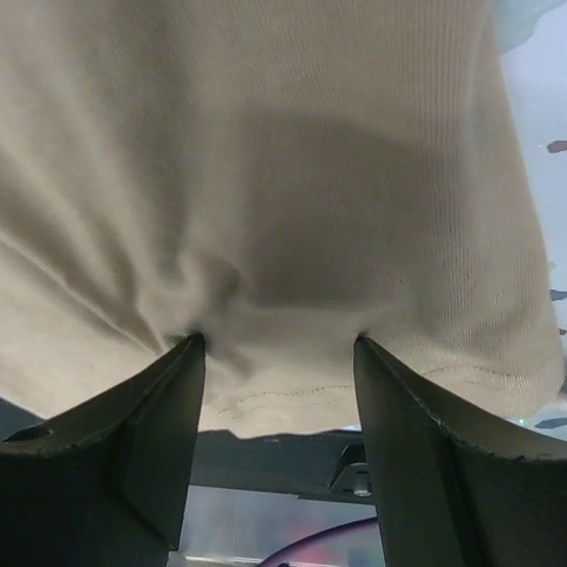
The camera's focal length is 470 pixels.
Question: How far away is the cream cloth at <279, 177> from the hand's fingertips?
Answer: ~6.5 centimetres

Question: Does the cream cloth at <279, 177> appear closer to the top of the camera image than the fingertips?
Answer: yes

